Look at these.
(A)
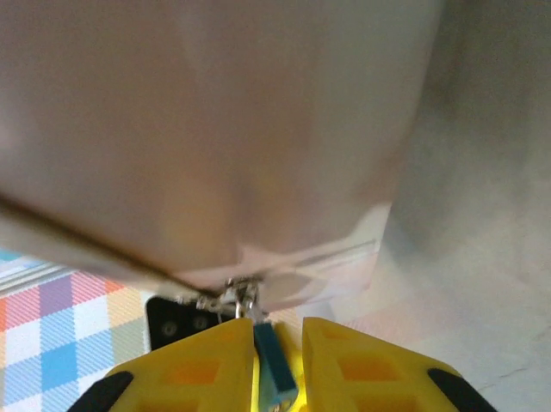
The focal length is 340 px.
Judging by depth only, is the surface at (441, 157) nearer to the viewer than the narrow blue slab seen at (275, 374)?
no
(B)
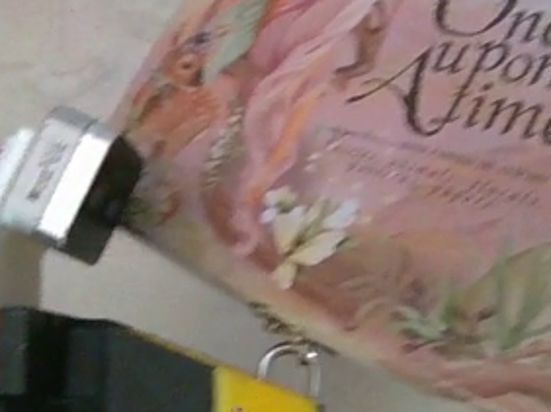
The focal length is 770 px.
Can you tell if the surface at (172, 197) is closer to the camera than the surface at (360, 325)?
no
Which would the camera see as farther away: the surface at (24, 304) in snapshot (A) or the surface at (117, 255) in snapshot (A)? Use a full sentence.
Checking the surface at (24, 304) in snapshot (A) against the surface at (117, 255) in snapshot (A), the farther from the camera turns out to be the surface at (24, 304) in snapshot (A).
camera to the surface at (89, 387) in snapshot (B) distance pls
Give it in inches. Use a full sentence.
Looking through the camera, the surface at (89, 387) in snapshot (B) is about 8.6 inches away.
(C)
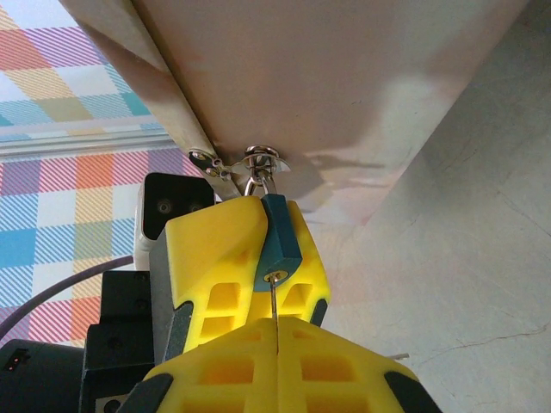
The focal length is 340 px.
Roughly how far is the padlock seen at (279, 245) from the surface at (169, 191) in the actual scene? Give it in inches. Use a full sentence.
As the crow flies, the padlock seen at (279, 245) to the surface at (169, 191) is 4.3 inches.
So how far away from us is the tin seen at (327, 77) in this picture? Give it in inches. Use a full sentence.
The camera is separated from the tin seen at (327, 77) by 3.3 inches.
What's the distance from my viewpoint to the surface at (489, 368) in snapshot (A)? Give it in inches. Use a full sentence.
The distance between the lens and the surface at (489, 368) in snapshot (A) is 6.2 inches.
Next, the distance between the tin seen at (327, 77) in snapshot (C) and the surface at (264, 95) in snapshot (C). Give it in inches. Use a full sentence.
The 3D distance between the tin seen at (327, 77) in snapshot (C) and the surface at (264, 95) in snapshot (C) comes to 0.7 inches.
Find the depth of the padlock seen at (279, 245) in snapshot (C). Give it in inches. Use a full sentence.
The distance between the camera and the padlock seen at (279, 245) in snapshot (C) comes out to 4.0 inches.
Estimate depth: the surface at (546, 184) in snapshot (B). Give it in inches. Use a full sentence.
The camera depth at the surface at (546, 184) in snapshot (B) is 7.9 inches.
